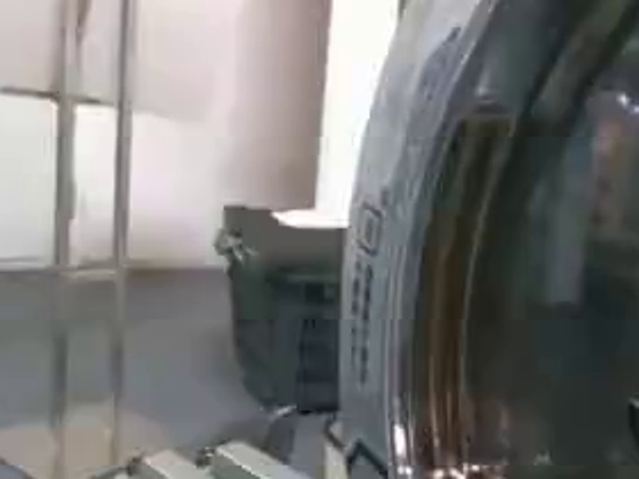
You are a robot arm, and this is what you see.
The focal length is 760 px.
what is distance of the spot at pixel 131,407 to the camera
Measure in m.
Roughly 1.735 m.
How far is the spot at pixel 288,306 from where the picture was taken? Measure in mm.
That's 1578 mm.
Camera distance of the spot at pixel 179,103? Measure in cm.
Around 155.2 cm.
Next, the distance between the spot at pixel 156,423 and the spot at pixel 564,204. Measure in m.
It comes to 1.453 m.
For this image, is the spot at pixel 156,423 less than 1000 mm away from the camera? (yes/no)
No.
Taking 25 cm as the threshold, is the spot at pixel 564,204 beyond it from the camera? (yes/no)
Yes.
